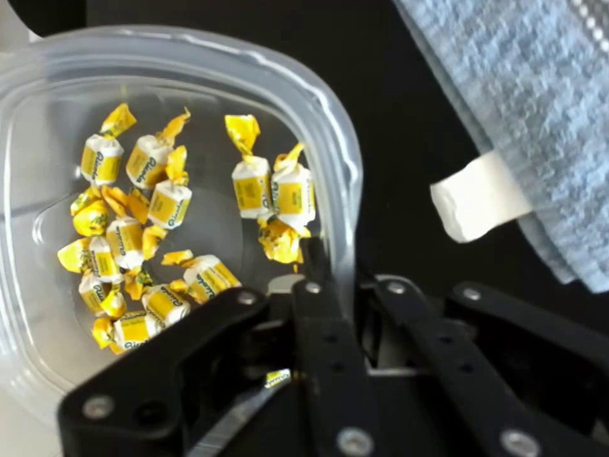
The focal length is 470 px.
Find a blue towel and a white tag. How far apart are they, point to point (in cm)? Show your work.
Blue towel: at (537, 61), depth ≈ 20.9 cm
White tag: at (478, 197), depth ≈ 24.1 cm
Offset across the image ≈ 6.0 cm
Depth offset = 24.1 - 20.9 = 3.2 cm
Distance = √(offset across the image² + depth offset²) = √(6.0² + 3.2²) = 6.8 cm
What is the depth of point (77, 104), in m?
0.200
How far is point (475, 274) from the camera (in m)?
0.257
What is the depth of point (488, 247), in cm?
25.0
